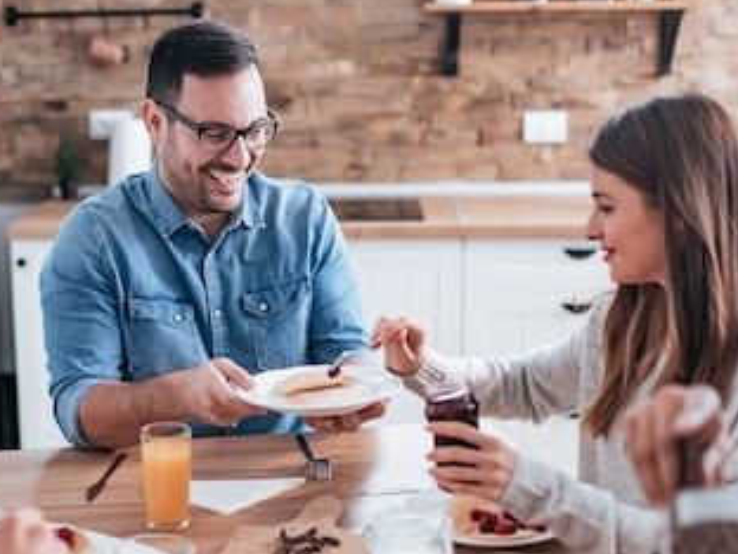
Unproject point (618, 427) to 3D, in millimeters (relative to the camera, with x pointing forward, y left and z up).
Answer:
(1947, -363, -221)

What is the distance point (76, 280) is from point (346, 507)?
30.6 inches

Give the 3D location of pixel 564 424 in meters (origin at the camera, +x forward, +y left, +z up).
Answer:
(3.85, -0.56, -0.43)

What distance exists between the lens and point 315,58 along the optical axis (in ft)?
14.2

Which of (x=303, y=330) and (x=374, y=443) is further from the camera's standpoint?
(x=303, y=330)

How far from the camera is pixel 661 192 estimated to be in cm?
185

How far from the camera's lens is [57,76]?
14.1ft

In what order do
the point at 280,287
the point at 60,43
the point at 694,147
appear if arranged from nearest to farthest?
the point at 694,147, the point at 280,287, the point at 60,43

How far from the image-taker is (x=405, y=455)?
6.83ft

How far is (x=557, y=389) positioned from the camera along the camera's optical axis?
231cm

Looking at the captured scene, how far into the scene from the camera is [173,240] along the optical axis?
97.3 inches

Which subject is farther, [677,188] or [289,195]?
[289,195]

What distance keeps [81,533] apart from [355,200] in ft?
9.15

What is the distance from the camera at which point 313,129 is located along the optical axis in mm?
4355

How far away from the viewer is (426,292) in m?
3.77

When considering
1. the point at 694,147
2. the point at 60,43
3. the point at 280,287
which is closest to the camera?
the point at 694,147

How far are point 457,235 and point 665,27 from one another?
1.09 m

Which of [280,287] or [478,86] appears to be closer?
[280,287]

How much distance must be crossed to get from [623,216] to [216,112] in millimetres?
837

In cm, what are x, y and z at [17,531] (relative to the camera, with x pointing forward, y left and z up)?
(113, 31, -23)

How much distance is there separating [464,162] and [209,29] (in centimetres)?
203

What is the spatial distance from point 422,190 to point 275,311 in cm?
192

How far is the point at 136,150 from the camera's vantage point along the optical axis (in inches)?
162
